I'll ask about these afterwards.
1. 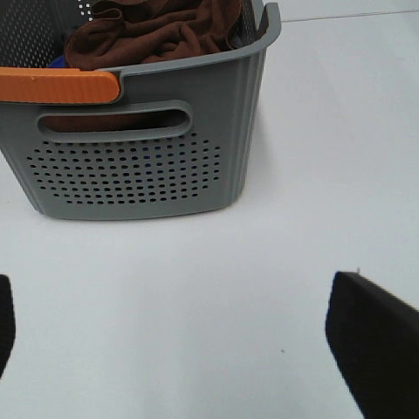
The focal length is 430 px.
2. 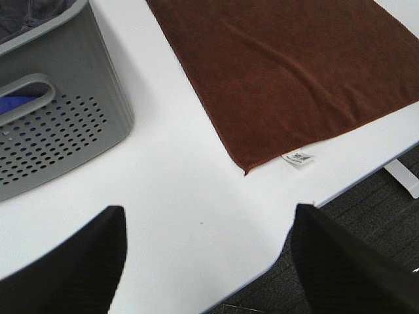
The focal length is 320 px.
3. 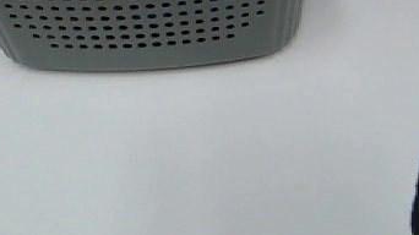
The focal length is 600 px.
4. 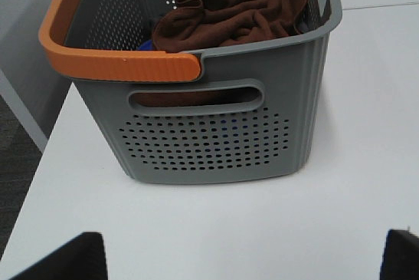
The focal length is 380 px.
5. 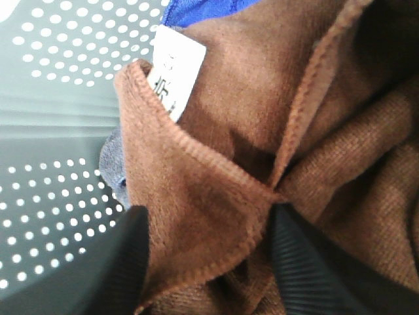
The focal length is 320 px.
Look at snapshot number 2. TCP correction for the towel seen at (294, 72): Right: 12.8 cm; up: 0.2 cm.
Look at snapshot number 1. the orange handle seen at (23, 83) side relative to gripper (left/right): Left.
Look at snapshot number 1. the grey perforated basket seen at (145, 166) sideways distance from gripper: Left: 1.8 cm.
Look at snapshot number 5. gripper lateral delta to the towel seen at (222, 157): Right: 0.5 cm.
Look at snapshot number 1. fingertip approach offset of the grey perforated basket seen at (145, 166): 26.1 cm.
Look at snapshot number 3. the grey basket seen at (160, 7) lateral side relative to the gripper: Left.
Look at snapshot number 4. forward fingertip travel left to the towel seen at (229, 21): 37.7 cm.
